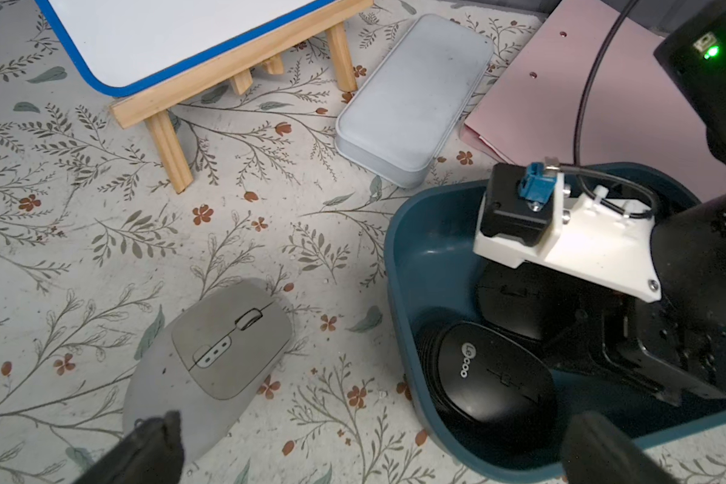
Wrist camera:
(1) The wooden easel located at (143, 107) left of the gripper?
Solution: Yes.
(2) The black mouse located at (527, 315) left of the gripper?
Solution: No.
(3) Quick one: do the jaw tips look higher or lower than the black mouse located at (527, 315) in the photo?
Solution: Lower.
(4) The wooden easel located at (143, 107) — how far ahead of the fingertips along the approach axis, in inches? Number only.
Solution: 7.8
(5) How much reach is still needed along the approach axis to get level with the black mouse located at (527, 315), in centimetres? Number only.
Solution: 16.7
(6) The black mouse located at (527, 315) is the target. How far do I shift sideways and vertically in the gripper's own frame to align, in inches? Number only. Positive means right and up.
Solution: (4.6, -4.4)
